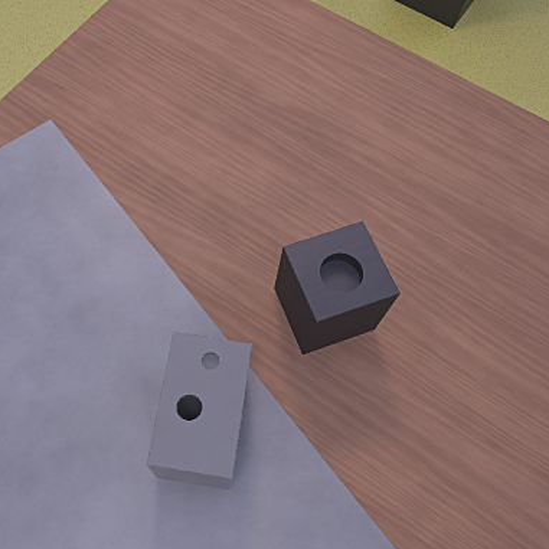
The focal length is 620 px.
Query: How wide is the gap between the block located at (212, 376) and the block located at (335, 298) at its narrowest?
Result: 46 millimetres
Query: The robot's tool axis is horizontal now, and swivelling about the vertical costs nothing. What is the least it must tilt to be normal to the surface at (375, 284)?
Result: 90°
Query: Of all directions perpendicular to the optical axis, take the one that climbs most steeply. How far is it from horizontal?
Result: 25°
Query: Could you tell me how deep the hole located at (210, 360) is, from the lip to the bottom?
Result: 4 millimetres
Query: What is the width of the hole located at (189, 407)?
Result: 17 millimetres
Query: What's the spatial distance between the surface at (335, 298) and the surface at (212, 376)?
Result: 100 millimetres
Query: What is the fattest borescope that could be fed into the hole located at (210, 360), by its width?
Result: 12 millimetres
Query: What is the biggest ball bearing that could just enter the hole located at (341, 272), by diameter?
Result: 30 millimetres
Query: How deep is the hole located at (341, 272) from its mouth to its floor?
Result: 12 millimetres
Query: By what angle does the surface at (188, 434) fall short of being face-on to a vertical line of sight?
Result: 0°
